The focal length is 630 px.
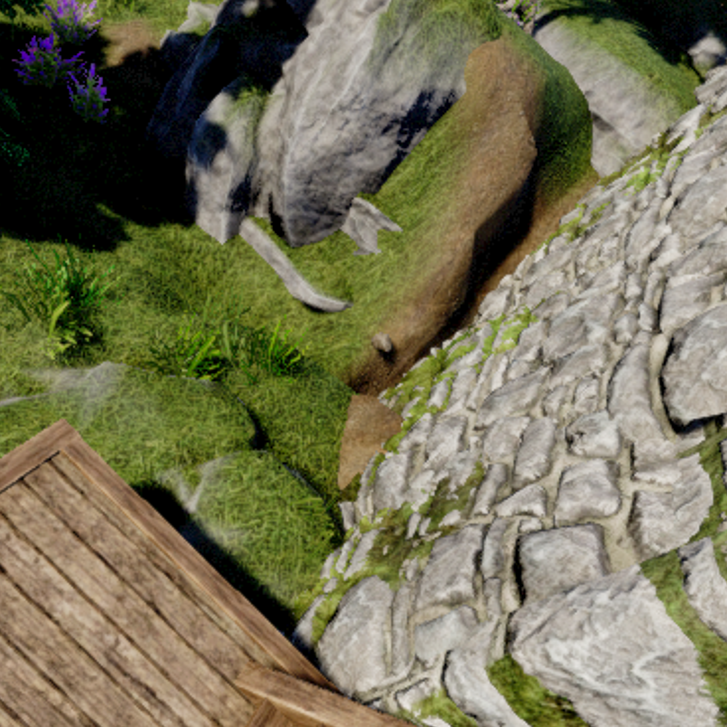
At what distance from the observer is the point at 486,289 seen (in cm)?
833

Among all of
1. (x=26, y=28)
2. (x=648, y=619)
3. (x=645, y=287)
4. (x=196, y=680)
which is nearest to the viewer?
(x=648, y=619)

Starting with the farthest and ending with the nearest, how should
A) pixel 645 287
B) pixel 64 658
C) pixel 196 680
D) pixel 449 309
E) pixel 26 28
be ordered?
pixel 26 28
pixel 449 309
pixel 645 287
pixel 196 680
pixel 64 658

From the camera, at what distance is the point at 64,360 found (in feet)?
18.6

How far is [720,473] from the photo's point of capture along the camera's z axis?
3532 millimetres

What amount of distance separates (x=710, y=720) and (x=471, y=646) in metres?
1.05

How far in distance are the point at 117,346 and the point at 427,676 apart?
422 cm

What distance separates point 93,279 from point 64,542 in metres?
3.82

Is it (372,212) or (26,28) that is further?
(26,28)

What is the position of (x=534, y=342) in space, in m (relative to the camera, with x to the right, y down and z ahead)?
(1.48, -0.13, 6.15)

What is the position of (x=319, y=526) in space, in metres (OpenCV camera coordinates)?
(-0.39, 1.40, 5.24)

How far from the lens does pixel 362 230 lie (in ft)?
24.6

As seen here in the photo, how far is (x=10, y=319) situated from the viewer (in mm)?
5684

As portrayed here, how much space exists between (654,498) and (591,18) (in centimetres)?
932

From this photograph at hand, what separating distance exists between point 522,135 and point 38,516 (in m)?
6.34

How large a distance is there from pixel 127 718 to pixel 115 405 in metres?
3.00

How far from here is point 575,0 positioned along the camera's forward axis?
11.4 m

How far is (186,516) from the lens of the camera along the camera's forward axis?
4.80m

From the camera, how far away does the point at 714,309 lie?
450cm

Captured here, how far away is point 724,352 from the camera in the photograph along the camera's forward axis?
406 cm

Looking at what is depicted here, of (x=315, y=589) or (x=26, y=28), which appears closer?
(x=315, y=589)

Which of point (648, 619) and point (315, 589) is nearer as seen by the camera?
point (648, 619)

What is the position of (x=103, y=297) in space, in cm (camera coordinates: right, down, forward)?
(-260, -64, 613)
